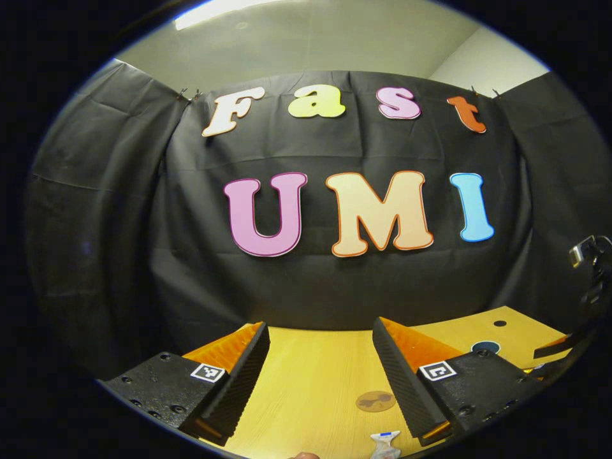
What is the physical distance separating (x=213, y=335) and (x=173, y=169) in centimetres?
78.6

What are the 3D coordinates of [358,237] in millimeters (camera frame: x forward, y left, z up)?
(613, -162, -28)

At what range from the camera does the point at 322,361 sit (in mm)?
442

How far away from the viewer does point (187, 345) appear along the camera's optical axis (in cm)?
63.1

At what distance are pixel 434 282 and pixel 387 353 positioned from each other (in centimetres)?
61.0

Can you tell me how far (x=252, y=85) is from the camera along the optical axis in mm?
719

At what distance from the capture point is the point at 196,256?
688 mm

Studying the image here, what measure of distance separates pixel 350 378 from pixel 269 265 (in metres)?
0.471

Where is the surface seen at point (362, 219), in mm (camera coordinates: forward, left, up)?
(612, -174, 35)

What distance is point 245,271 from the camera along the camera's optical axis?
685 mm

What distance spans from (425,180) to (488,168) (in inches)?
12.47

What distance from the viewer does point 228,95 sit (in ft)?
2.408

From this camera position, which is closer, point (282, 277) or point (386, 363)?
point (386, 363)

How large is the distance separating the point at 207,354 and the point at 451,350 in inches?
5.21

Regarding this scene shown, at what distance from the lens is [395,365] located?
75 millimetres

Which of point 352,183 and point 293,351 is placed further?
point 352,183

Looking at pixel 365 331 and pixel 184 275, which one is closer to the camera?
pixel 365 331

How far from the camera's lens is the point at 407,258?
58.1cm

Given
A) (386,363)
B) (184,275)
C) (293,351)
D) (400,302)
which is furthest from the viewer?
(184,275)

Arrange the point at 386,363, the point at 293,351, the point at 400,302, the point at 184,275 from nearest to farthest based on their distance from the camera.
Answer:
the point at 386,363 → the point at 293,351 → the point at 400,302 → the point at 184,275

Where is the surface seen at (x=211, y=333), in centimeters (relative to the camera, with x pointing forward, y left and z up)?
(64.8, 38.5, -45.8)

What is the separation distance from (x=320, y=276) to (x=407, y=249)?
29.4 centimetres

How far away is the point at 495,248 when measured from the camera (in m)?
0.497
